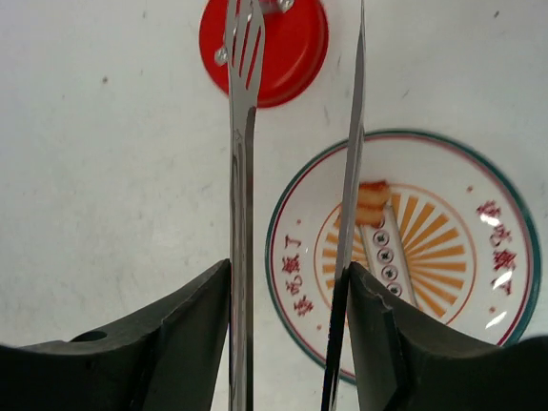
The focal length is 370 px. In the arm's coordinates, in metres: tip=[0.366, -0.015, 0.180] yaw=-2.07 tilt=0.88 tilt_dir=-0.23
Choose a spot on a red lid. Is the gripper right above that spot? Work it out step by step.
Red lid: at (297, 31)
Where the gripper would land: (358, 240)
Offset right in the image ≈ -0.044 m
Offset up in the image ≈ 0.160 m
Image right, in the arm's axes = (cos(yaw), sin(yaw)) = (cos(-2.07), sin(-2.07)) = (-0.479, -0.878)
Image up, in the arm's axes = (-sin(yaw), cos(yaw)) = (0.878, -0.479)
Move = offset right * image right + offset up * image up = -0.044 * (-0.479, -0.878) + 0.160 * (0.878, -0.479) = (0.162, -0.038) m
New position = tip + move = (0.366, -0.015) + (0.162, -0.038) = (0.528, -0.053) m
Distance to move = sqrt(0.162^2 + (-0.038)^2) = 0.166 m
Lined up (within 0.02 m)? 0.166 >= 0.02, so no
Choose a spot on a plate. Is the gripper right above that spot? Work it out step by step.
Plate: at (458, 225)
Where the gripper would land: (358, 240)
Offset right in the image ≈ 0.075 m
Offset up in the image ≈ 0.013 m
Image right, in the arm's axes = (cos(yaw), sin(yaw)) = (cos(-2.07), sin(-2.07)) = (-0.479, -0.878)
Image up, in the arm's axes = (-sin(yaw), cos(yaw)) = (0.878, -0.479)
Move = offset right * image right + offset up * image up = 0.075 * (-0.479, -0.878) + 0.013 * (0.878, -0.479) = (-0.025, -0.072) m
New position = tip + move = (0.366, -0.015) + (-0.025, -0.072) = (0.341, -0.087) m
Distance to move = sqrt((-0.025)^2 + (-0.072)^2) = 0.076 m
Lined up (within 0.02 m)? 0.076 >= 0.02, so no
